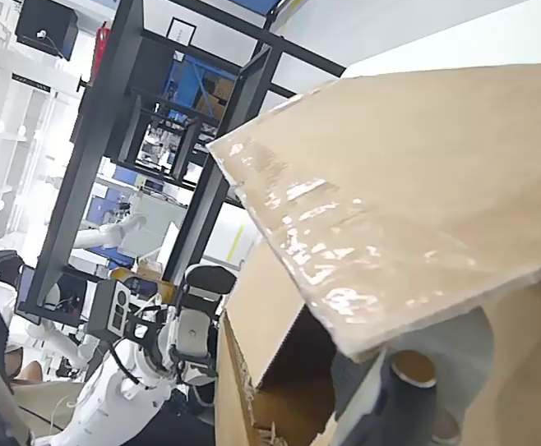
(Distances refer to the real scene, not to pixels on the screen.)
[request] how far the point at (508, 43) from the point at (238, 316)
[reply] 37.0 cm
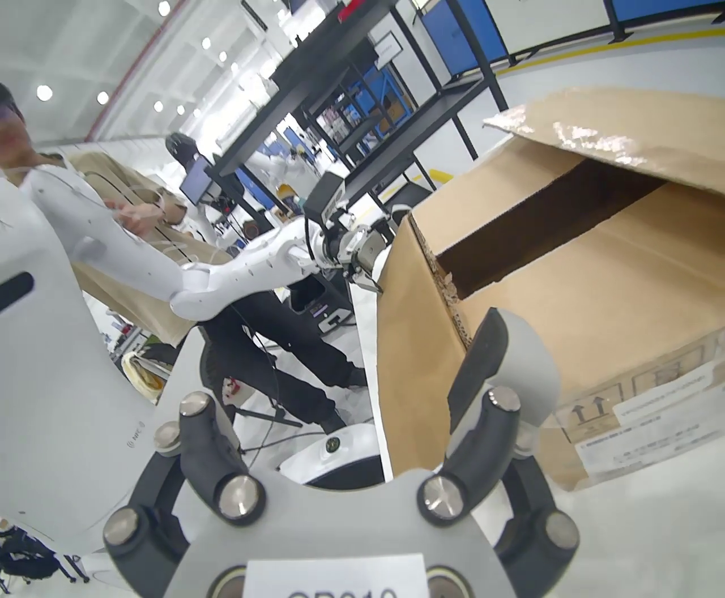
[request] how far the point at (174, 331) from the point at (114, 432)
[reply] 65.1 cm
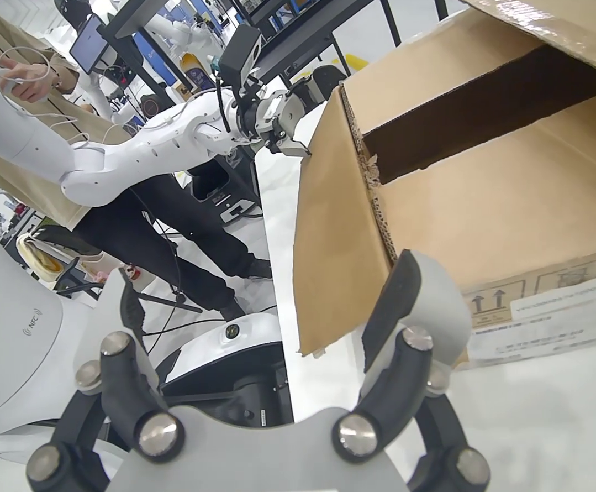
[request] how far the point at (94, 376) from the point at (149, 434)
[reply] 3.1 cm
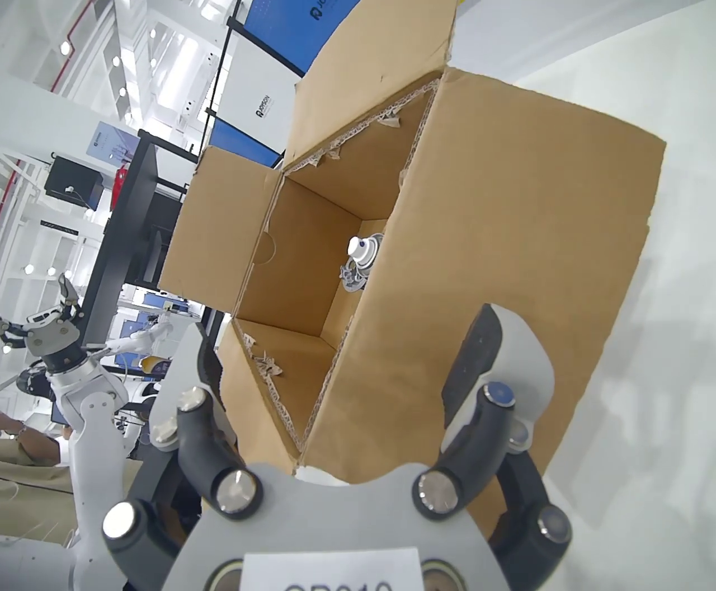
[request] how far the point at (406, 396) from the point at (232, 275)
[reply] 34.7 cm
